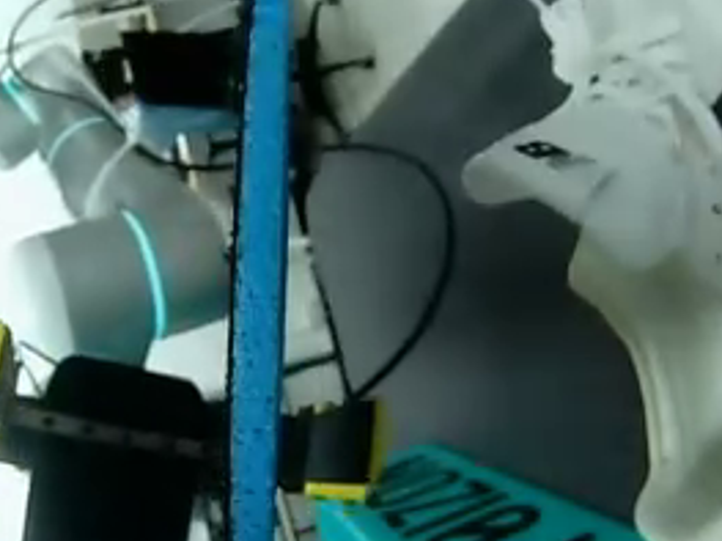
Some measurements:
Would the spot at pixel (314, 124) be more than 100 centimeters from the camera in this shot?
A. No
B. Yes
B
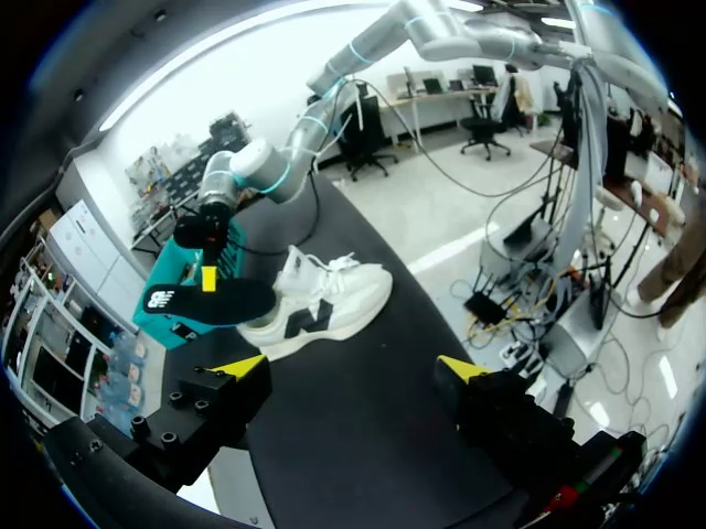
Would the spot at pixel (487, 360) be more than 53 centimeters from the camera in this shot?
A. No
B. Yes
B
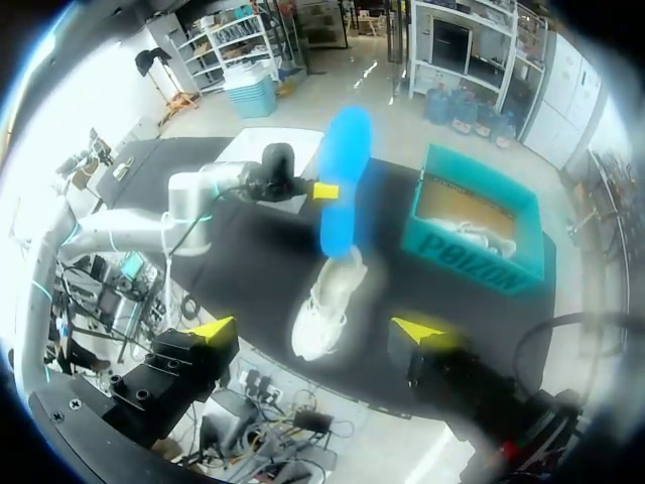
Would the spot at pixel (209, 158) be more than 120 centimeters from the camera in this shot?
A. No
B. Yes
A
